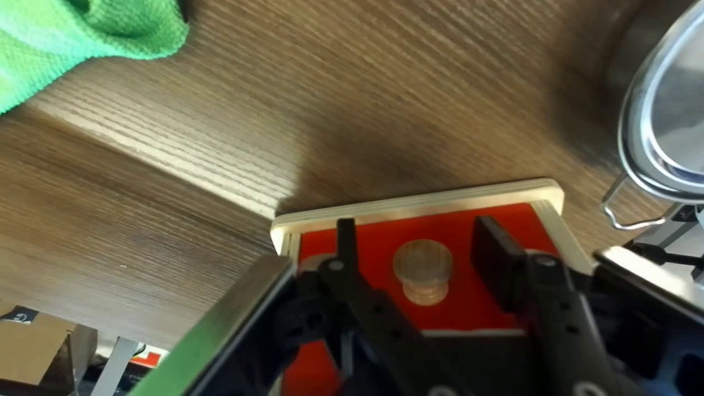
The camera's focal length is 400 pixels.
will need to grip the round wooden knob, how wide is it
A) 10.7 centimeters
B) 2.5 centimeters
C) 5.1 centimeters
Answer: B
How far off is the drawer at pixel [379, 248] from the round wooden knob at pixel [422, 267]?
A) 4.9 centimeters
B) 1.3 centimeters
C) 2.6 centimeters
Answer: C
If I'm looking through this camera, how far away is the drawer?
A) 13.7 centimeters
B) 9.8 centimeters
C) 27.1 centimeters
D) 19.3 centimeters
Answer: D
